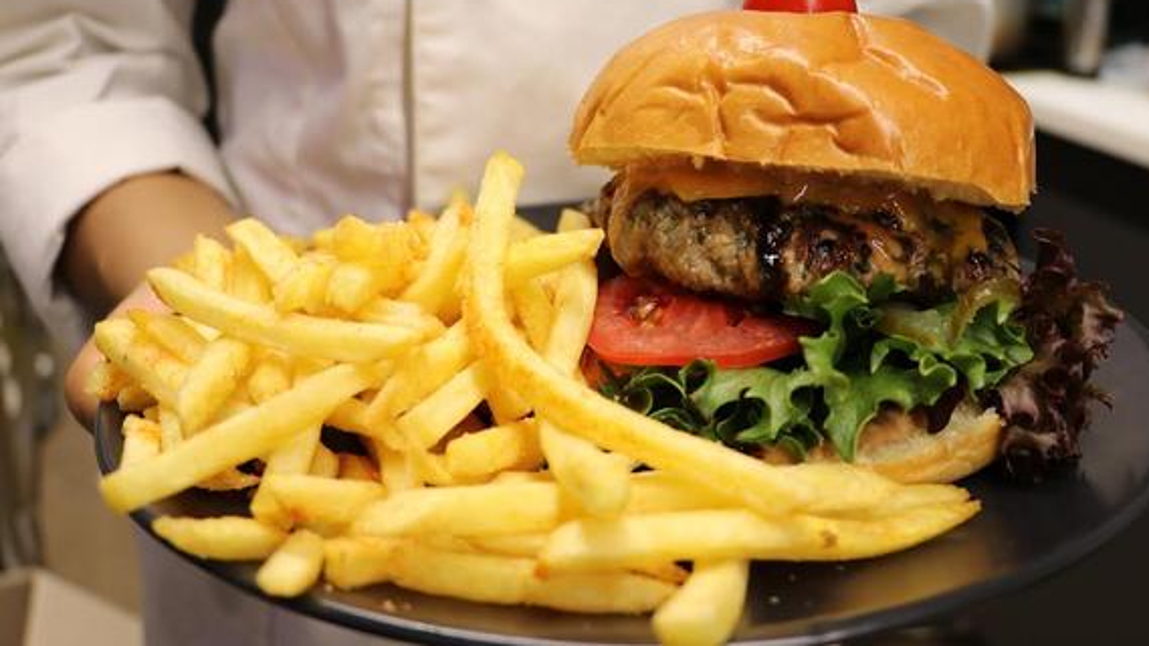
check: width of the burger located at (832, 251) < 20 cm? Answer yes or no. yes
Determine the length of the beef patty located at (802, 243). about 10.3 cm
Length of the melted cheese slice located at (814, 190) (longest side)? about 9.2 cm
